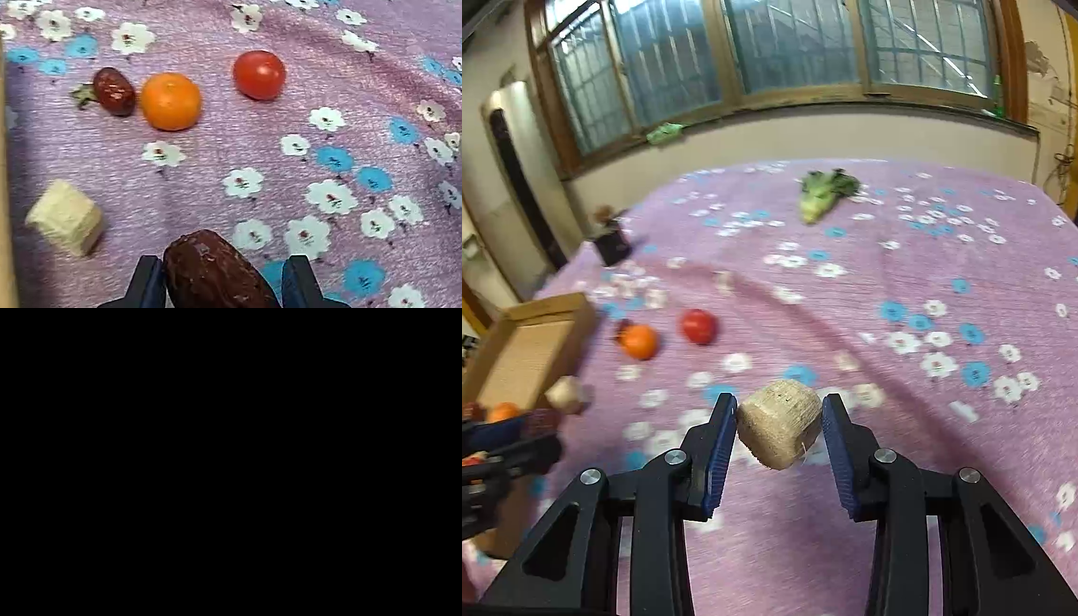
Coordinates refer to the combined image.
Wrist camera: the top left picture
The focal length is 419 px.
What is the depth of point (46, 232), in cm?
16.2
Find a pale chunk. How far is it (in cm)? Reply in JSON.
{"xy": [64, 217], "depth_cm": 15.9}
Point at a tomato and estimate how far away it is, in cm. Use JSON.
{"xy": [258, 75], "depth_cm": 23.5}
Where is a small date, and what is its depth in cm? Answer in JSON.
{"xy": [115, 90], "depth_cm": 22.0}
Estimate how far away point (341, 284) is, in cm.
18.9
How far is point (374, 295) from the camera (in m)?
0.186
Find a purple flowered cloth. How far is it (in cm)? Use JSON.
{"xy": [379, 68], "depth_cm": 27.2}
